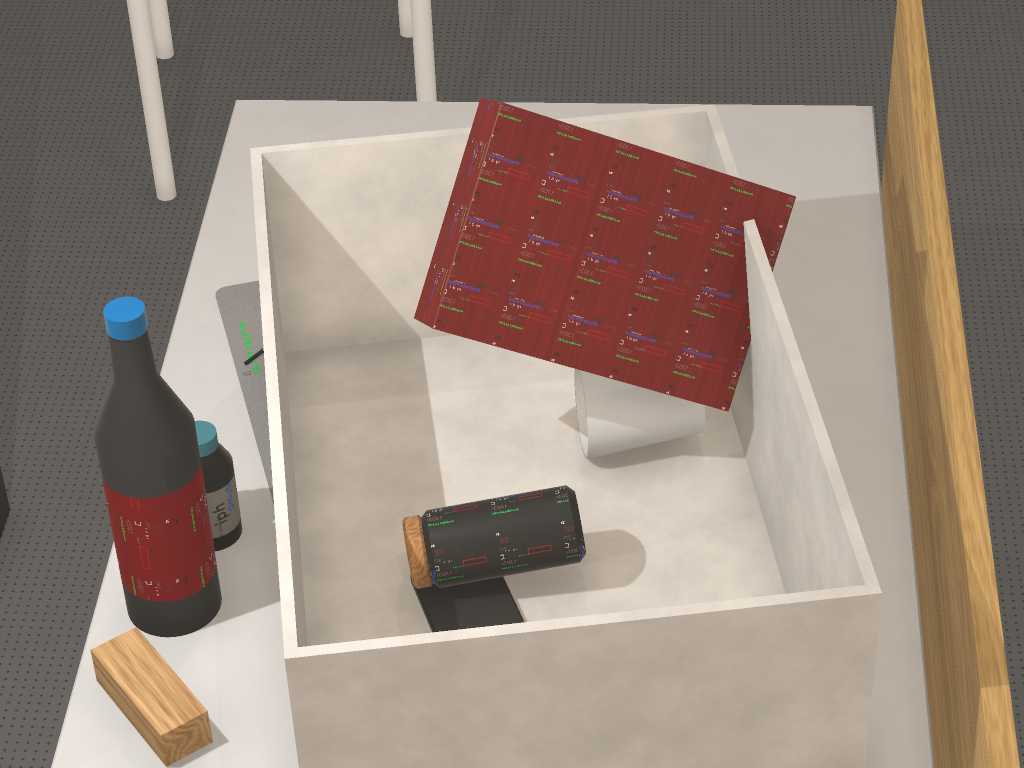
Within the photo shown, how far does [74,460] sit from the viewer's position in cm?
297.3

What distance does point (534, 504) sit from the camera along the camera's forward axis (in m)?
1.875

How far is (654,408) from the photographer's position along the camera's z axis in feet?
6.525

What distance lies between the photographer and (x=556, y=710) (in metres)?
1.629

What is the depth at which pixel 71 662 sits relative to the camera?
2707mm

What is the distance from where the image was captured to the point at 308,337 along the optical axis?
214.9 centimetres

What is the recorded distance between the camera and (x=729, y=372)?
1.940 m

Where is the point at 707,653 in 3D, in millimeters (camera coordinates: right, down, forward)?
(132, 182, 1612)

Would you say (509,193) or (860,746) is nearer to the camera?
(860,746)

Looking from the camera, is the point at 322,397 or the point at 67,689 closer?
the point at 322,397

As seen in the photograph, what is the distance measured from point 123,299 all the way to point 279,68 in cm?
196.6

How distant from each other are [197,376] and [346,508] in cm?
23.3

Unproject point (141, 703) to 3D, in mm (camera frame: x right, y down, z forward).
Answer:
(-278, 240, 1790)

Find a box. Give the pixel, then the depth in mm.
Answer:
(599,255), 1887 mm

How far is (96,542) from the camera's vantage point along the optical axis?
9.377ft

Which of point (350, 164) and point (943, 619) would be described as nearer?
point (943, 619)

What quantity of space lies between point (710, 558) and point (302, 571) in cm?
33.2

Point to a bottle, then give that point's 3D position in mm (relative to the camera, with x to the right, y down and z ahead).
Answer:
[154, 487], at (-268, 78, 1790)

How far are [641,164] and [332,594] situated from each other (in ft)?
1.389
